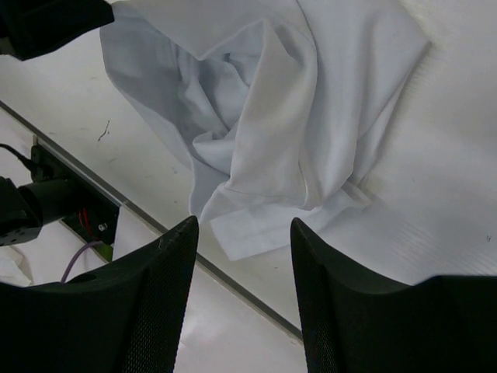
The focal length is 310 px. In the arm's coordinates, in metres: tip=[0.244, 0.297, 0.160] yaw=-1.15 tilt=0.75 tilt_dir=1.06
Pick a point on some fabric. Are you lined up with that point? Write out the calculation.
Fabric: pixel (269, 96)
Where the gripper would land, going straight down: (299, 186)
Gap right in the image ≈ -0.020 m
Gap up in the image ≈ 0.060 m
Image right, in the arm's axes = (cos(yaw), sin(yaw)) = (cos(-1.15), sin(-1.15)) = (0.408, -0.913)
Image up, in the arm's axes = (-sin(yaw), cos(yaw)) = (0.913, 0.408)
Move = gap right × image right + gap up × image up = -0.020 × (0.408, -0.913) + 0.060 × (0.913, 0.408) = (0.047, 0.043) m
New position = tip + move = (0.244, 0.297) + (0.047, 0.043) = (0.291, 0.340) m
Distance to move = √(0.047² + 0.043²) = 0.064 m
Lined up (within 0.02 m)? 0.064 ≥ 0.02, so no
